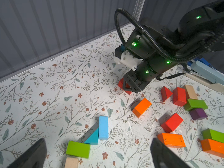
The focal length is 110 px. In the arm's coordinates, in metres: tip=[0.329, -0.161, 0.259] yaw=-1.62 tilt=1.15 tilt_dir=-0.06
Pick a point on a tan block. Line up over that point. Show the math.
Tan block: pixel (70, 167)
Spot straight below the gripper: (94, 164)
Offset right in the image ≈ -0.056 m
Offset up in the image ≈ -0.008 m
Image right, in the arm's axes = (cos(yaw), sin(yaw)) = (cos(-1.62), sin(-1.62)) = (-0.049, -0.999)
Image up, in the arm's axes = (-sin(yaw), cos(yaw)) = (0.999, -0.049)
Move = offset right · image right + offset up · image up = -0.056 · (-0.049, -0.999) + (-0.008) · (0.999, -0.049) = (-0.005, 0.056) m
New position = tip + move = (0.329, -0.161) + (-0.005, 0.056) = (0.324, -0.105) m
Length of the move = √((-0.005)² + 0.056²) = 0.056 m
Lined up to begin with (within 0.02 m)? 0.056 ≥ 0.02, so no
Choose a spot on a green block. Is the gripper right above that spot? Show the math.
Green block: pixel (78, 149)
Spot straight below the gripper: (94, 164)
Offset right in the image ≈ -0.042 m
Offset up in the image ≈ 0.028 m
Image right, in the arm's axes = (cos(yaw), sin(yaw)) = (cos(-1.62), sin(-1.62)) = (-0.049, -0.999)
Image up, in the arm's axes = (-sin(yaw), cos(yaw)) = (0.999, -0.049)
Move = offset right · image right + offset up · image up = -0.042 · (-0.049, -0.999) + 0.028 · (0.999, -0.049) = (0.030, 0.041) m
New position = tip + move = (0.329, -0.161) + (0.030, 0.041) = (0.359, -0.120) m
Length of the move = √(0.030² + 0.041²) = 0.051 m
Lined up (within 0.02 m)? 0.051 ≥ 0.02, so no
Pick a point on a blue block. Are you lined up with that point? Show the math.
Blue block: pixel (103, 126)
Spot straight below the gripper: (94, 164)
Offset right in the image ≈ 0.025 m
Offset up in the image ≈ 0.082 m
Image right, in the arm's axes = (cos(yaw), sin(yaw)) = (cos(-1.62), sin(-1.62)) = (-0.049, -0.999)
Image up, in the arm's axes = (-sin(yaw), cos(yaw)) = (0.999, -0.049)
Move = offset right · image right + offset up · image up = 0.025 · (-0.049, -0.999) + 0.082 · (0.999, -0.049) = (0.081, -0.029) m
New position = tip + move = (0.329, -0.161) + (0.081, -0.029) = (0.410, -0.190) m
Length of the move = √(0.081² + (-0.029)²) = 0.086 m
Lined up (within 0.02 m)? 0.086 ≥ 0.02, so no
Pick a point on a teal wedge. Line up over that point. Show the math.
Teal wedge: pixel (93, 136)
Spot straight below the gripper: (94, 164)
Offset right in the image ≈ -0.004 m
Offset up in the image ≈ 0.057 m
Image right, in the arm's axes = (cos(yaw), sin(yaw)) = (cos(-1.62), sin(-1.62)) = (-0.049, -0.999)
Image up, in the arm's axes = (-sin(yaw), cos(yaw)) = (0.999, -0.049)
Move = offset right · image right + offset up · image up = -0.004 · (-0.049, -0.999) + 0.057 · (0.999, -0.049) = (0.057, 0.001) m
New position = tip + move = (0.329, -0.161) + (0.057, 0.001) = (0.386, -0.160) m
Length of the move = √(0.057² + 0.001²) = 0.057 m
Lined up to begin with (within 0.02 m)? 0.057 ≥ 0.02, so no
